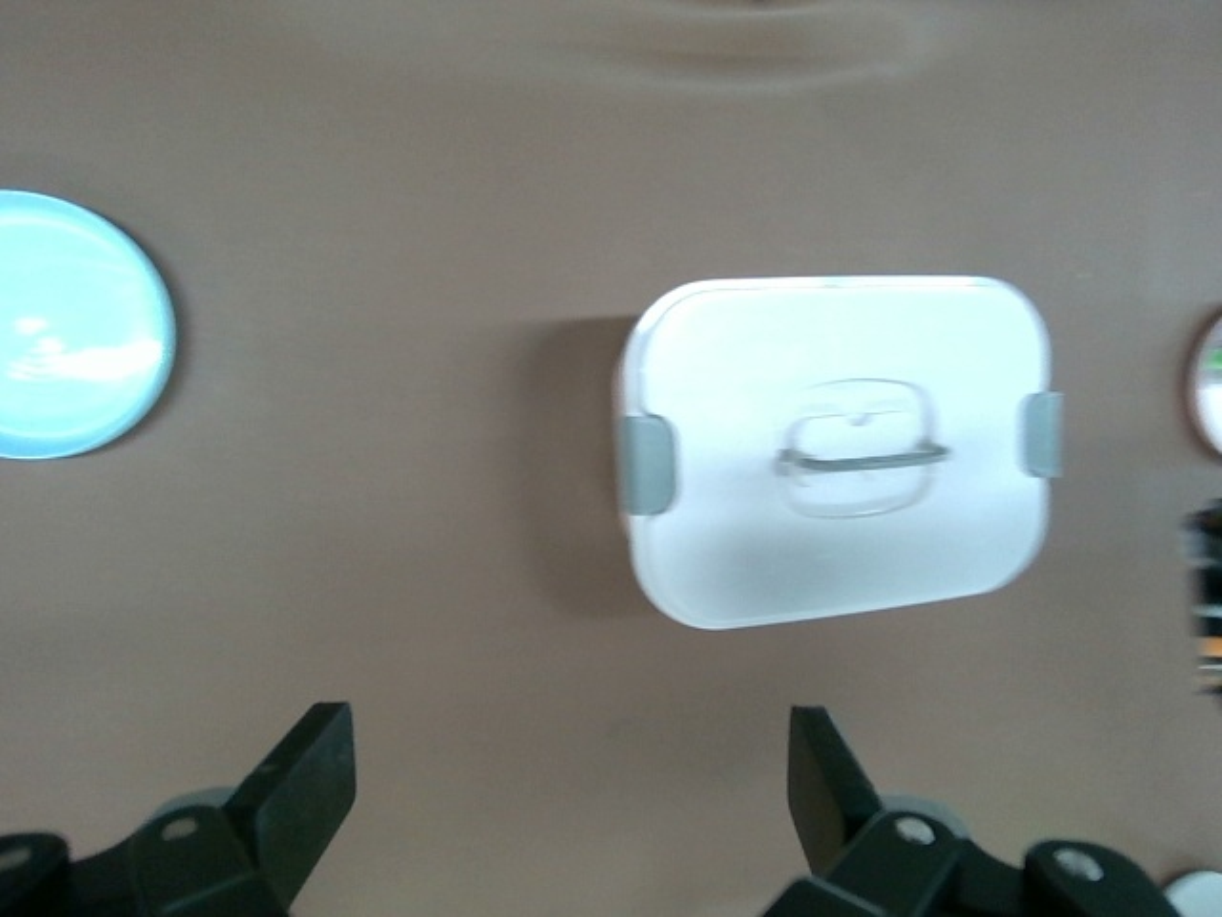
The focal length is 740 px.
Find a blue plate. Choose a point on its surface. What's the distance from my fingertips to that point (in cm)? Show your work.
Where the fingertips would meet: at (570, 746), depth: about 16.4 cm
Blue plate: at (86, 316), depth: about 53.2 cm
Forward = object depth - fingertip depth = 53.2 - 16.4 = 36.8 cm
Right of the fingertips: about -37.4 cm
Down from the fingertips: about -17.1 cm
Total distance = sqrt(forward^2 + right^2 + down^2) = sqrt(36.8^2 + (-37.4)^2 + (-17.1)^2) = 55.2 cm
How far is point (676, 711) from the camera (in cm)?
67.4
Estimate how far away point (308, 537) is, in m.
0.586
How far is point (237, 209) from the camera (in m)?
0.554
